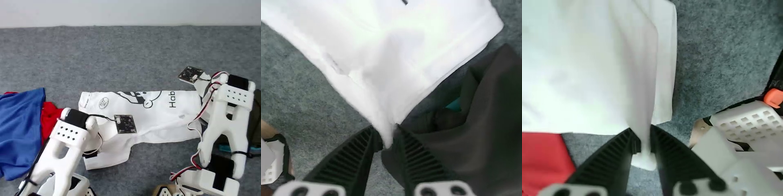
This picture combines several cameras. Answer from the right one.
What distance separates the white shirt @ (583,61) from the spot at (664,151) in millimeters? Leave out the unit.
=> 103
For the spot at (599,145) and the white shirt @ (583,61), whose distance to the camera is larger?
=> spot at (599,145)
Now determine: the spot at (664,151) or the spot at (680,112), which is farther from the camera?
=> spot at (680,112)
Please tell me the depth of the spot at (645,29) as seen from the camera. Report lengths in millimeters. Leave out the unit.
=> 145
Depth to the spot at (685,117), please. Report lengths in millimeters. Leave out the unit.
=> 192
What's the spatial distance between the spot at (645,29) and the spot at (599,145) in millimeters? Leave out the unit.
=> 131
